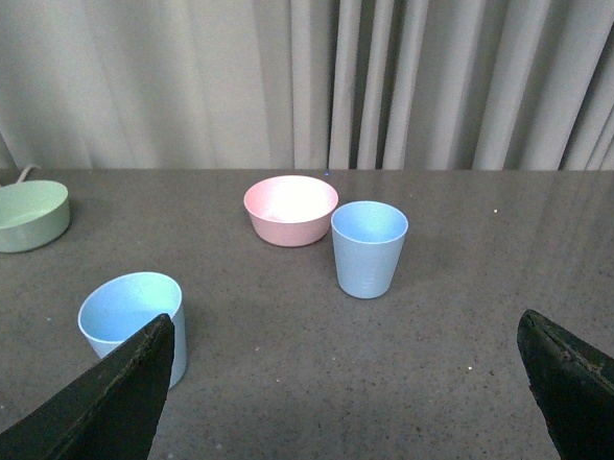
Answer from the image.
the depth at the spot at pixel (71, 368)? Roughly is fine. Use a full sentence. From the viewpoint of this photo, the spot at pixel (71, 368) is 0.37 metres away.
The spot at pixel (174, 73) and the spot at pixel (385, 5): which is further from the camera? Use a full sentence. Checking the spot at pixel (174, 73) against the spot at pixel (385, 5), the farther from the camera turns out to be the spot at pixel (174, 73).
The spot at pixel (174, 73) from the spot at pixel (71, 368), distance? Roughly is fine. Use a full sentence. The direct distance between the spot at pixel (174, 73) and the spot at pixel (71, 368) works out to 0.46 metres.
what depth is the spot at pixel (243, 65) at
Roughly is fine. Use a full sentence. The spot at pixel (243, 65) is at a depth of 0.62 metres.
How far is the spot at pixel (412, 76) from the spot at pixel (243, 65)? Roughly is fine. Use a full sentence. The real-world distance between the spot at pixel (412, 76) and the spot at pixel (243, 65) is approximately 0.25 metres.
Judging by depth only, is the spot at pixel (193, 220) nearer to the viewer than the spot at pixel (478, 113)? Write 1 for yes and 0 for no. 1
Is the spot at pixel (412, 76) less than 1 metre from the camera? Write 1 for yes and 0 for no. 1
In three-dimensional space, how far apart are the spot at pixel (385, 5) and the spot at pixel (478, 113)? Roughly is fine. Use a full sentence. The straight-line distance between the spot at pixel (385, 5) and the spot at pixel (478, 113) is 0.25 metres.
